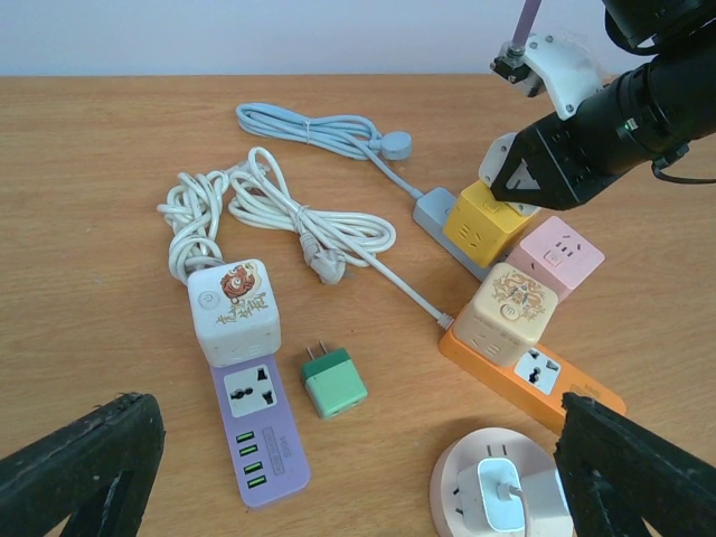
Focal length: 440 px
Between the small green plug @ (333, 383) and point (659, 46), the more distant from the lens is the small green plug @ (333, 383).
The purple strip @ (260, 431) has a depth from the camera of thirty-two centimetres.
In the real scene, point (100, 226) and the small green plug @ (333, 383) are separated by twenty-eight centimetres, point to point.
